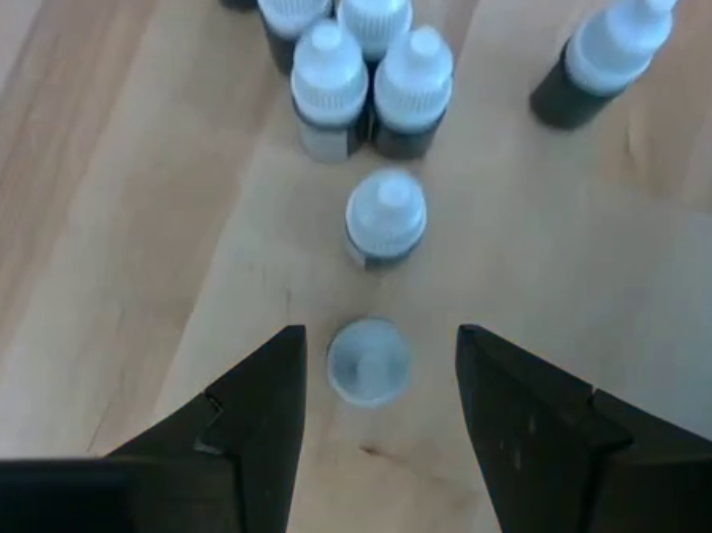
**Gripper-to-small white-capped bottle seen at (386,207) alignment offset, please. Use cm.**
Approximately 0.2 centimetres left and 3.1 centimetres up.

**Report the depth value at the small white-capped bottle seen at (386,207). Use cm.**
It's 10.3 centimetres away.

